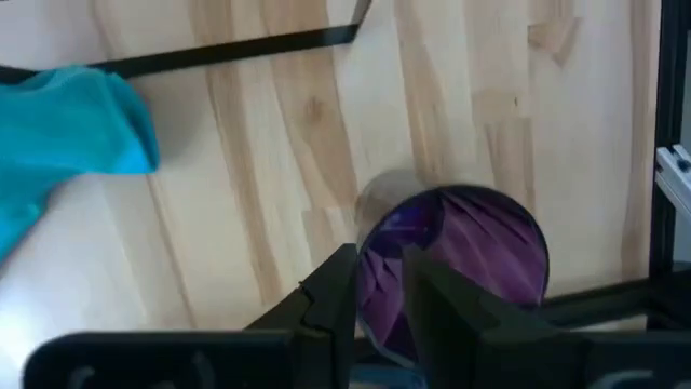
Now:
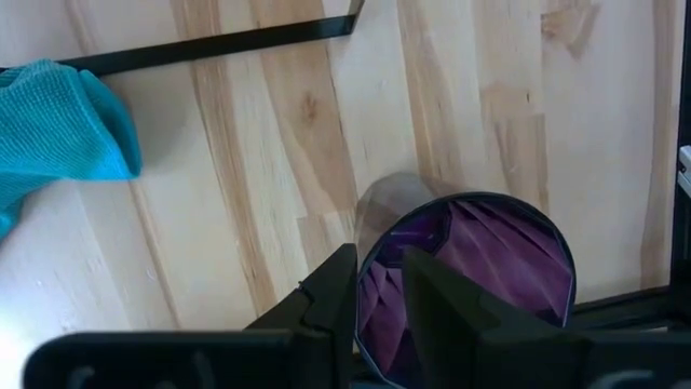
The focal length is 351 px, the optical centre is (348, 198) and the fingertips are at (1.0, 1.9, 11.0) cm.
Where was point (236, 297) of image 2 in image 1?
[244, 287]
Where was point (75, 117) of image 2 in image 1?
[102, 115]
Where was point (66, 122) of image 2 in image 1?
[94, 120]
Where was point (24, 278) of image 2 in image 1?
[47, 267]
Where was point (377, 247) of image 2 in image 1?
[376, 234]
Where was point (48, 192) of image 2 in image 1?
[72, 185]
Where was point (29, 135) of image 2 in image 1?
[61, 131]
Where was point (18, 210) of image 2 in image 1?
[45, 201]
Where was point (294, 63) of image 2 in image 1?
[300, 68]
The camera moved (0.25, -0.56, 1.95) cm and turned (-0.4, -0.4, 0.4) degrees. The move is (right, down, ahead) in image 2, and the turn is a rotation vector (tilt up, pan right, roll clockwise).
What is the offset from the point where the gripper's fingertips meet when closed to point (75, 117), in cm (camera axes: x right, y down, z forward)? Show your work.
Match in image 1: (102, 115)
Lens distortion: small
With the camera's turn undone = (102, 115) rotated by (0.4, 0.4, -0.4) degrees = (105, 115)
Disparity in x = 105 − 75 = 30 px
Pixels from centre = 105 − 348 = -243 px
Depth = (focal length × move right − pixels from centre × move ahead) / disparity = (351 × 0.25 − (-243) × 1.95) / 30 = (87.75 − (-473.85)) / 30 = 561.6 / 30 = 18.7 cm
Right of the camera ≈ -14.8 cm
Down from the camera ≈ -4.4 cm
From the fingertips = (right, down, depth) − fingertips = (-14.8, -4.4, 18.7) − (1.0, 1.9, 11.0) = (-15.8, -6.3, 7.7) cm
Between the fingers? no
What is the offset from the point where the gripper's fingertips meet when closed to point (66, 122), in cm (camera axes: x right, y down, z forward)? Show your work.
Match in image 1: (94, 120)
Lens distortion: small
With the camera's turn undone = (94, 120) rotated by (0.4, 0.4, -0.4) degrees = (97, 120)
Disparity in x = 97 − 66 = 31 px
Pixels from centre = 97 − 348 = -251 px
Depth = (focal length × move right − pixels from centre × move ahead) / disparity = (351 × 0.25 − (-251) × 1.95) / 31 = (87.75 − (-489.45)) / 31 = 577.2 / 31 = 18.6 cm
Right of the camera ≈ -15.2 cm
Down from the camera ≈ -4.1 cm
From the fingertips = (right, down, depth) − fingertips = (-15.2, -4.1, 18.6) − (1.0, 1.9, 11.0) = (-16.2, -6.0, 7.6) cm
Between the fingers? no
